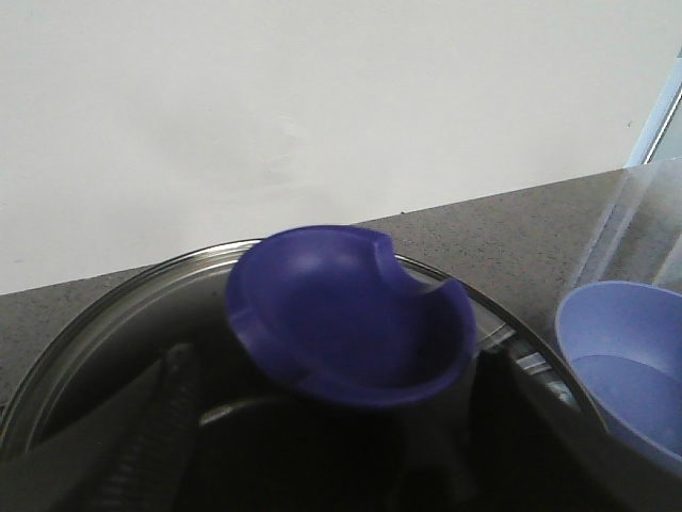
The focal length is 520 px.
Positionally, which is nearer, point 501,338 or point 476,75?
point 501,338

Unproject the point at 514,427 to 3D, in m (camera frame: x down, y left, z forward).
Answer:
(0.034, -0.030, 0.093)

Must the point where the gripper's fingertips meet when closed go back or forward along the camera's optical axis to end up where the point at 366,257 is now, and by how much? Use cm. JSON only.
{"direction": "forward", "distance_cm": 3.2}

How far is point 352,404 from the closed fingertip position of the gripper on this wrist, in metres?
0.013

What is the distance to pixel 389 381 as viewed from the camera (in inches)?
5.01

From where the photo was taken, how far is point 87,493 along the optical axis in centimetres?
6.3

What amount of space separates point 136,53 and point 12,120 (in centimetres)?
8.2

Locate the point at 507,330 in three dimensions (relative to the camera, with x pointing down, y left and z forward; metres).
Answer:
(0.036, -0.062, 0.198)

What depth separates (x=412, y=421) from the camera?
0.209m

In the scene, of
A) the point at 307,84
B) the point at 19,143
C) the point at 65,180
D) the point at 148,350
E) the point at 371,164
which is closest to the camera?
the point at 148,350

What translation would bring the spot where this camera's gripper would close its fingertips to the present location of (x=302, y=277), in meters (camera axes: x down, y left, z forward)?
(-0.022, 0.010, 0.024)

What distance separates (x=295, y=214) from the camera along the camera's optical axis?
0.466 metres

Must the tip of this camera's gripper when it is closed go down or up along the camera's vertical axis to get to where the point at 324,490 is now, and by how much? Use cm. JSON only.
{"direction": "down", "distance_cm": 6.5}

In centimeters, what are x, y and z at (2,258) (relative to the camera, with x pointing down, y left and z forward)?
(1.6, 22.8, 35.6)

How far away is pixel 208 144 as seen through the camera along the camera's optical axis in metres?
0.384

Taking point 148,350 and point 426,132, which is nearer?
point 148,350

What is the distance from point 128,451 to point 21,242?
33.8cm

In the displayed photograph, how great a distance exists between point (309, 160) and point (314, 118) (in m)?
0.037

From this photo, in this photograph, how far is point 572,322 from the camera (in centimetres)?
36.1

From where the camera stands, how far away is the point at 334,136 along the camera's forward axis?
1.433 ft

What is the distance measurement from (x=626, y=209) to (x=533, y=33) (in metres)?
0.251

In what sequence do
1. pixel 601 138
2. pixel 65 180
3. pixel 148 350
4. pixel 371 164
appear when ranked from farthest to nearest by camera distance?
pixel 601 138, pixel 371 164, pixel 65 180, pixel 148 350

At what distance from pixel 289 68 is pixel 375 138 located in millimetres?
110

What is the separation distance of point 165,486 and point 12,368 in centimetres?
28.9

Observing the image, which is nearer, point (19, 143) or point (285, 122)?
point (19, 143)

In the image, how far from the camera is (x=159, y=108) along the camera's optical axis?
1.152 ft

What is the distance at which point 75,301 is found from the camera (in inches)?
14.67
